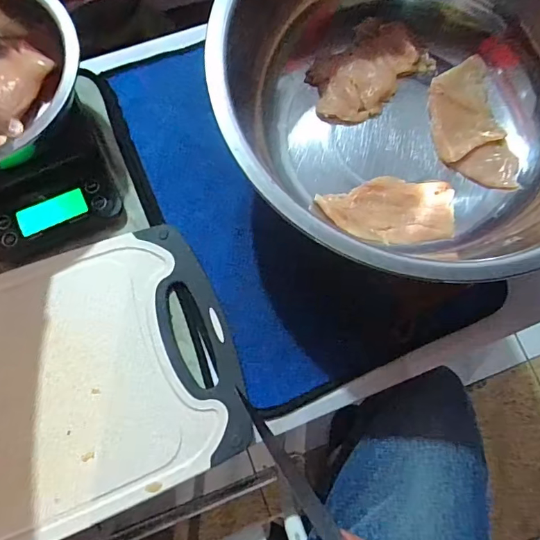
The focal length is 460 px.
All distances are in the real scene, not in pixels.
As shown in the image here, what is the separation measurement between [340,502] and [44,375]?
0.301m

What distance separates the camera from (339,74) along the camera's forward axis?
1.587 ft

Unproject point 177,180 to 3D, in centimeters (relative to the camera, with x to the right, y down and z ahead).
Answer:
(-9.4, -9.2, 46.7)

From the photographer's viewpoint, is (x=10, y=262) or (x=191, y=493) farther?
(x=191, y=493)

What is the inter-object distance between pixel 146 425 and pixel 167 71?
36.5 centimetres

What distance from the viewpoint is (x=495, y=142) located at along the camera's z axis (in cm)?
47.3

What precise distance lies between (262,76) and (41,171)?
0.760 ft

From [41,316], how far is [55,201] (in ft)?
0.365

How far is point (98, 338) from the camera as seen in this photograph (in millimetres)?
427

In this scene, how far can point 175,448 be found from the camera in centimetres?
40.8

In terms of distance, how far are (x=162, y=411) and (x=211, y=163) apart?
0.800 feet

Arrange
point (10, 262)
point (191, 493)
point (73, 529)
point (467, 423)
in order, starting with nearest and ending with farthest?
point (73, 529), point (10, 262), point (467, 423), point (191, 493)

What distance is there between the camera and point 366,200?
0.458m

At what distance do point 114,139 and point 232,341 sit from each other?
0.789ft

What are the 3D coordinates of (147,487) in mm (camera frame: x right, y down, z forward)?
(-105, 186, 398)

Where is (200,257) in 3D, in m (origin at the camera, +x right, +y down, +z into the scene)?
(-0.067, -0.013, 0.444)

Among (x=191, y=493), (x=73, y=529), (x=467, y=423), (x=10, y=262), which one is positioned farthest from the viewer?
(x=191, y=493)

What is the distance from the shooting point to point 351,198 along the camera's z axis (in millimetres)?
459

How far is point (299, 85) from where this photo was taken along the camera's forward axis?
484 mm

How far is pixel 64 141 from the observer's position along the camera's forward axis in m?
0.454

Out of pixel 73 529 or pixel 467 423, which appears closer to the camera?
pixel 73 529

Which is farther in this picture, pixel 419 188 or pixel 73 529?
pixel 419 188

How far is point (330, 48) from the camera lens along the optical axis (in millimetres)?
499
